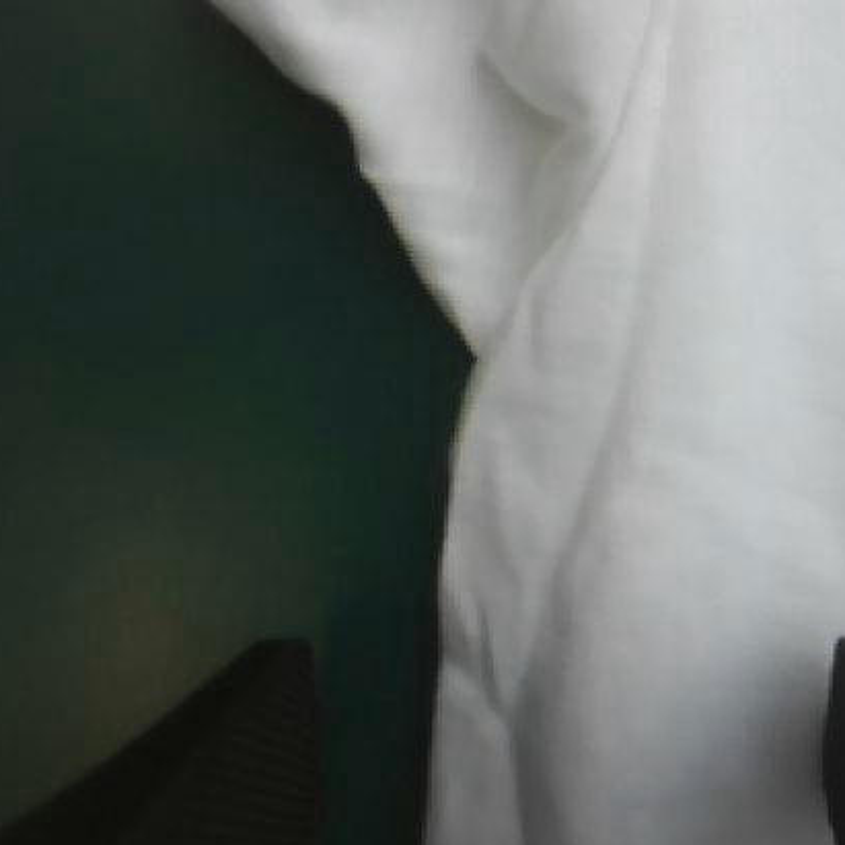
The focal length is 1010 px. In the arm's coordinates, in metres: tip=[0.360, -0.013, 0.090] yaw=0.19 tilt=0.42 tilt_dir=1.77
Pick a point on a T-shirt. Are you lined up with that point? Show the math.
T-shirt: pixel (839, 297)
Where the gripper would land: (581, 688)
Gap right in the image ≈ 0.036 m
Gap up in the image ≈ 0.052 m
Image right, in the arm's axes = (cos(yaw), sin(yaw)) = (cos(0.19), sin(0.19)) = (0.982, 0.189)
Image up, in the arm's axes = (-sin(yaw), cos(yaw)) = (-0.189, 0.982)
Move = gap right × image right + gap up × image up = 0.036 × (0.982, 0.189) + 0.052 × (-0.189, 0.982) = (0.026, 0.058) m
New position = tip + move = (0.360, -0.013) + (0.026, 0.058) = (0.386, 0.045) m
Length of the move = √(0.026² + 0.058²) = 0.064 m
Lined up (within 0.02 m)? 0.064 ≥ 0.02, so no
